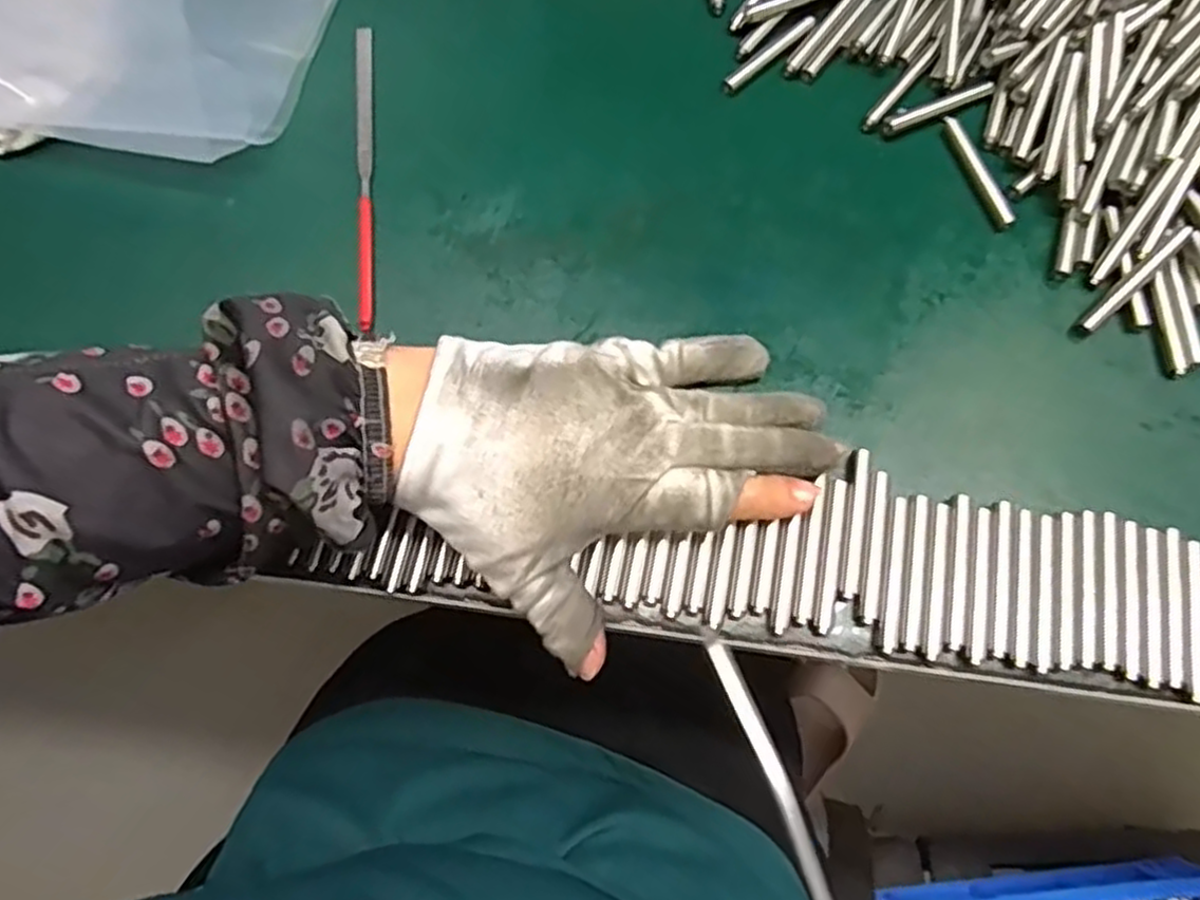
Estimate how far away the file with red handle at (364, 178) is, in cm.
34.5
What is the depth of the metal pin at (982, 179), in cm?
34.4
